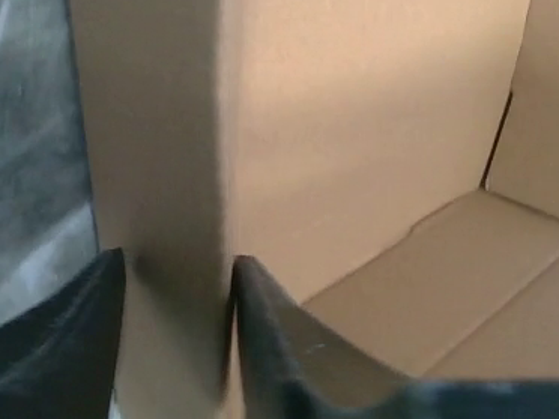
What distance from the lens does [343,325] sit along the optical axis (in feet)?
0.83

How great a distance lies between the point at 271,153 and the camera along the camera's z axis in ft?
0.68

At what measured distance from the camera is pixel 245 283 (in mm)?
121

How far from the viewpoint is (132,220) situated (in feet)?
0.47

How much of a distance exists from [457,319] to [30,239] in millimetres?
182

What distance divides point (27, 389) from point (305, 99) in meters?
0.16

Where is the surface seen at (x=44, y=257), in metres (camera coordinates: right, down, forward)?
(-0.067, 0.014, 0.162)

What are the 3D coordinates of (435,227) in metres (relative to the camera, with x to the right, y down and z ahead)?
(0.079, 0.009, 0.316)

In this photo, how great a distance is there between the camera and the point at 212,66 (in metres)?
0.10

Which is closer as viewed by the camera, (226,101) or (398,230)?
(226,101)

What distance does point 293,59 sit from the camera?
0.20 m

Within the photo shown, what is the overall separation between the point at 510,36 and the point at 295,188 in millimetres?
153

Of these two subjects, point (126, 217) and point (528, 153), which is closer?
point (126, 217)

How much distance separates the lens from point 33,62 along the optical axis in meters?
0.14

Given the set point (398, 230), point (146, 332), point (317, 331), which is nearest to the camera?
point (317, 331)

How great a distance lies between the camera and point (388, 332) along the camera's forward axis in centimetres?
25.3

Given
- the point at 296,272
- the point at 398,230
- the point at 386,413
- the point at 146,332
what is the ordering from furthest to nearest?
1. the point at 398,230
2. the point at 296,272
3. the point at 146,332
4. the point at 386,413

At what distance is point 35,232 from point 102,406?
77mm

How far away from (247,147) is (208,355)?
0.267ft

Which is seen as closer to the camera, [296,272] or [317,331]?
[317,331]

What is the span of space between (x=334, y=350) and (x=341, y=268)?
0.19 m

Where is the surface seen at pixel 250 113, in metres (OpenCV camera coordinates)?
(-0.010, -0.031, 0.192)

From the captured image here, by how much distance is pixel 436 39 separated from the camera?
0.26 meters
